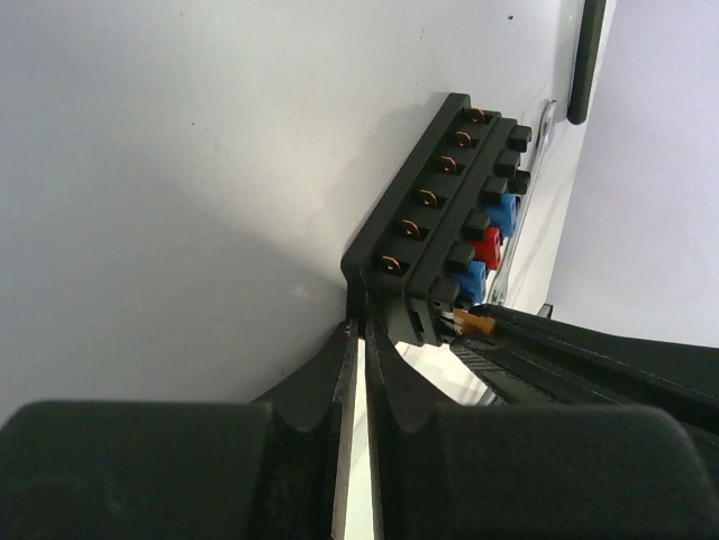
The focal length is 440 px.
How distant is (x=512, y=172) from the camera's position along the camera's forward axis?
6.50 inches

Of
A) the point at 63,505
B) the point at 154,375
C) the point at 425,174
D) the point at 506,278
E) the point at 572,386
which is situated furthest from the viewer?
the point at 506,278

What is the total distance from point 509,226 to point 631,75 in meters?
0.512

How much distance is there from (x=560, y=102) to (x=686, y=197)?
293 millimetres

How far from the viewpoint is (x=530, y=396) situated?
12.3 cm

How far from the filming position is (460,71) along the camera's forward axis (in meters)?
0.178

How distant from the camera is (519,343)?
13.6cm

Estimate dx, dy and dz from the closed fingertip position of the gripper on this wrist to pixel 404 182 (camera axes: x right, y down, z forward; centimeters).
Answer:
(2.2, -4.9, 0.2)

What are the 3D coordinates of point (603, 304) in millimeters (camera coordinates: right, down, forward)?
(347, 46, 621)

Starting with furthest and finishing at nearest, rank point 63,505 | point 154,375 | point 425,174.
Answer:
point 425,174 > point 154,375 > point 63,505

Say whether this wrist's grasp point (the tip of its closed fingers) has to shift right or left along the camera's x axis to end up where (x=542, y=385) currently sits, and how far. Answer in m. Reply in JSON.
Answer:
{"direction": "right", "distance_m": 0.056}

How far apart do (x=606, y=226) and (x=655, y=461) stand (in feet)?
2.113

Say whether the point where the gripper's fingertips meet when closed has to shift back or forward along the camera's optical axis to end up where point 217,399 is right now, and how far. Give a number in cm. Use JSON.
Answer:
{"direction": "back", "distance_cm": 4.4}

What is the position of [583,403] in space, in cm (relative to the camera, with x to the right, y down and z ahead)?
(5.9, 3.4, 11.5)

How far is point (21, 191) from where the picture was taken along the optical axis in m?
0.061

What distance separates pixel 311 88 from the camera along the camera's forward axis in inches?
4.19

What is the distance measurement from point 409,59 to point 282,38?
6.0cm

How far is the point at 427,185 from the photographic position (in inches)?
6.11

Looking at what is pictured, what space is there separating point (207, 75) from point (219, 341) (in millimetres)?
56

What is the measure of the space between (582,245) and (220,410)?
663mm

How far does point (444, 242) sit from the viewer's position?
14.2 centimetres

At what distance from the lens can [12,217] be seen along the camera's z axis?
61 mm

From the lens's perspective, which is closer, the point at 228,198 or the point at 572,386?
the point at 228,198

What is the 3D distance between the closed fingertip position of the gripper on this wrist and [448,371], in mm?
152

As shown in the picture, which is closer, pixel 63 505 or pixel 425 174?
pixel 63 505

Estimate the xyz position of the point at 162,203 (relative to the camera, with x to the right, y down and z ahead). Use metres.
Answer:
(-0.036, -0.013, 0.080)

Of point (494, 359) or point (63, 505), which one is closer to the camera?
point (63, 505)
